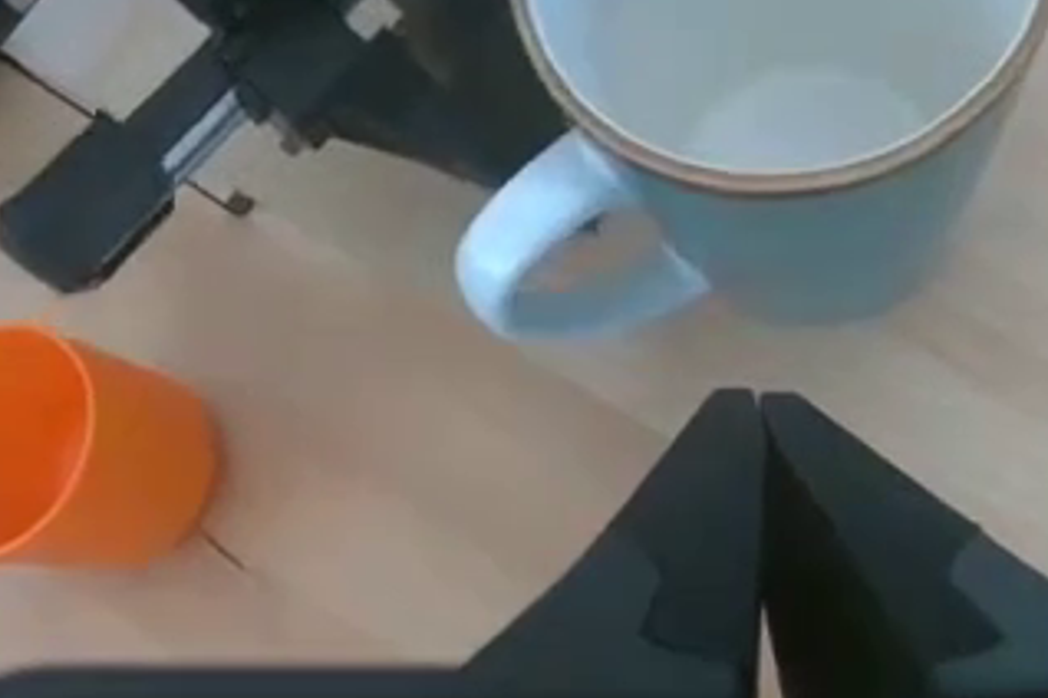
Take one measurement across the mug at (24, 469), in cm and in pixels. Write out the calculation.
Physical size ≈ 8.6 cm
Endpoints: (12, 328), (33, 561)
Size in the image = √((33 - 12)² + (561 - 328)²) = 234 px
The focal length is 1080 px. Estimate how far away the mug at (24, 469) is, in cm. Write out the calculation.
Distance = focal length × physical size / size in the image = 1080 × 8.6 / 234 = 39.7 cm
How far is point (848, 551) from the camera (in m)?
0.070
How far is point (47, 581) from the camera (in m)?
0.454
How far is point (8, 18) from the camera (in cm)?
55.3
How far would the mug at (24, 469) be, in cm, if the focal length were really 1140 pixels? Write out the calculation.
Distance = focal length × physical size / size in the image = 1140 × 8.6 / 234 = 41.9 cm
